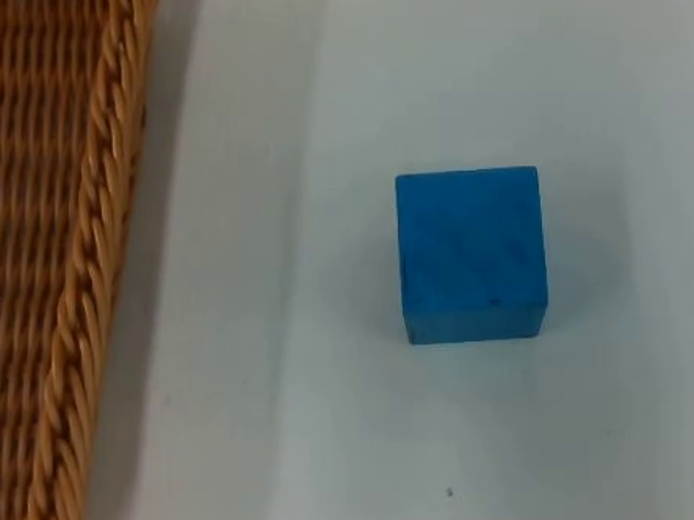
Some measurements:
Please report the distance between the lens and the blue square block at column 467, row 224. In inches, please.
Around 12.7 in.

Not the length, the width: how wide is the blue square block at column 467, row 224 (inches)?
1.9 in or so.

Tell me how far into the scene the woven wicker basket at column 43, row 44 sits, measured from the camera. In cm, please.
Close to 38.3 cm.

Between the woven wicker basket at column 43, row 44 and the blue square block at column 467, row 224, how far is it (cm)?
Straight line: 19.5 cm.

